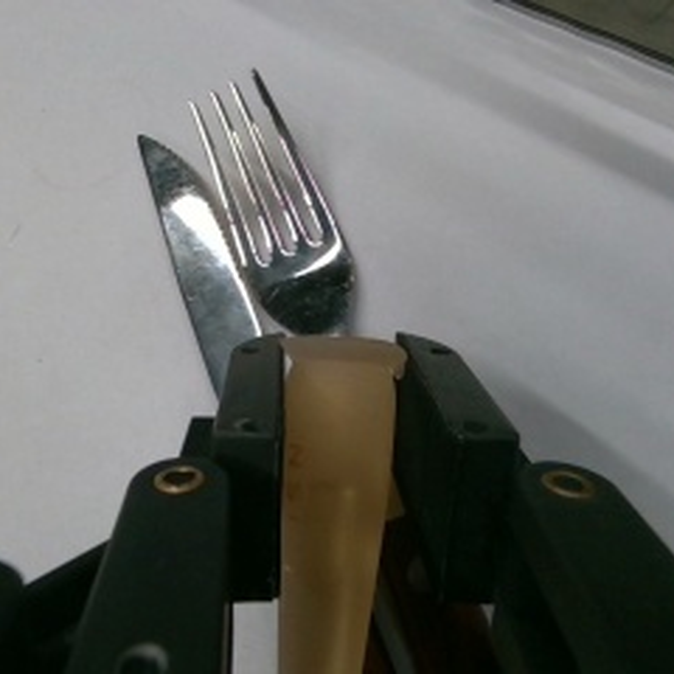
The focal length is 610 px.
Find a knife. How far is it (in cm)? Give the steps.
Pixel: (217, 301)
Edge pixels: (176, 267), (229, 249)
Size in pixels = √((229 - 176)² + (267 - 249)²) = 56 px
Actual size ≈ 1.4 cm
Distance from the camera = focal length × actual size / size in pixels = 610 × 1.4 / 56 = 15.2 cm
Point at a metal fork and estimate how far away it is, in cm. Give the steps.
Pixel: (285, 237)
Edge pixels: (225, 237), (319, 192)
Size in pixels = √((319 - 225)² + (237 - 192)²) = 104 px
Actual size ≈ 2.5 cm
Distance from the camera = focal length × actual size / size in pixels = 610 × 2.5 / 104 = 14.7 cm
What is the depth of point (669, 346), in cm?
11.5
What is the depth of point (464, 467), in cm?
7.0
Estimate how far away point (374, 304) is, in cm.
13.4
